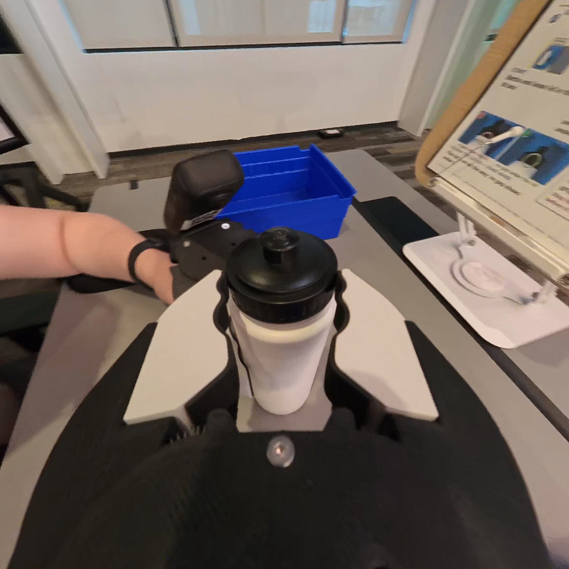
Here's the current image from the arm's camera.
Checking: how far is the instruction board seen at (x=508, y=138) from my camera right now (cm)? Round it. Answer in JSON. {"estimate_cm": 28}
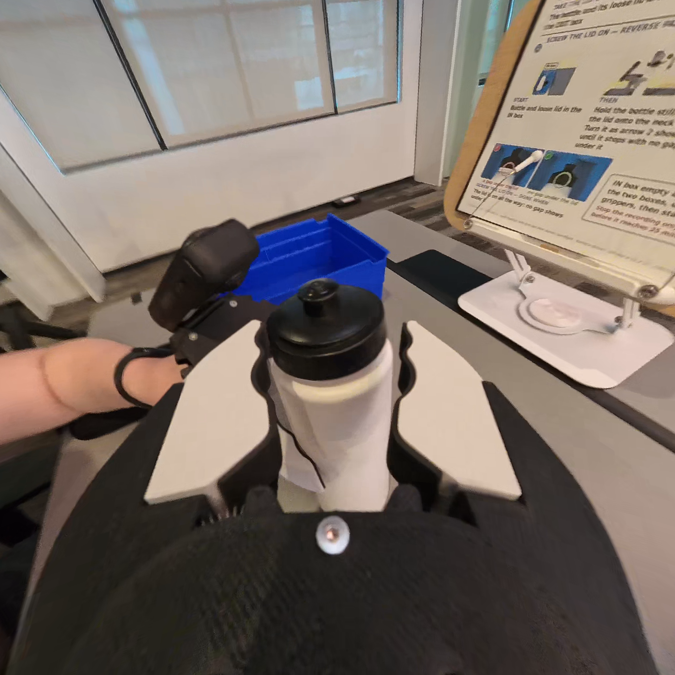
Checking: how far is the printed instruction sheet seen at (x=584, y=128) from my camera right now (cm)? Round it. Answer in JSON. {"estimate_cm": 27}
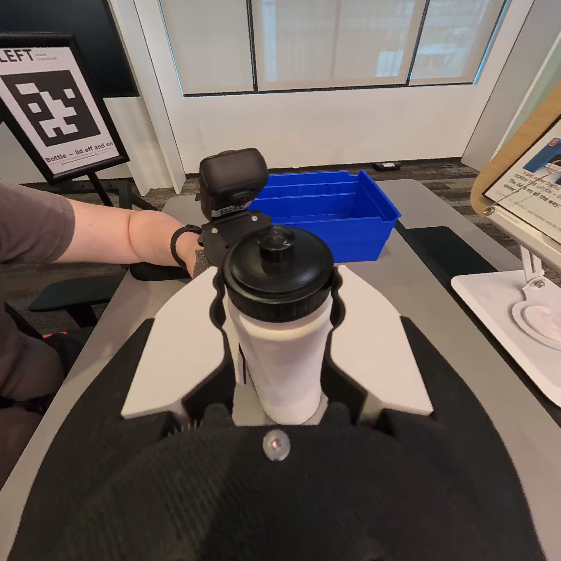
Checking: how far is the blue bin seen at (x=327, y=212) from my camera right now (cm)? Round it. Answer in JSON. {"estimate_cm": 58}
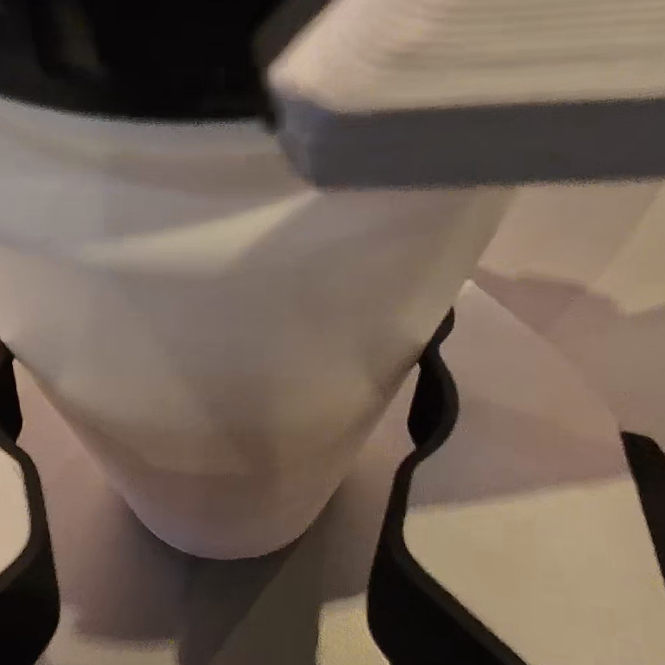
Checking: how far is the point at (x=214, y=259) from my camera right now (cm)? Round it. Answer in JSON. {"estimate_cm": 5}
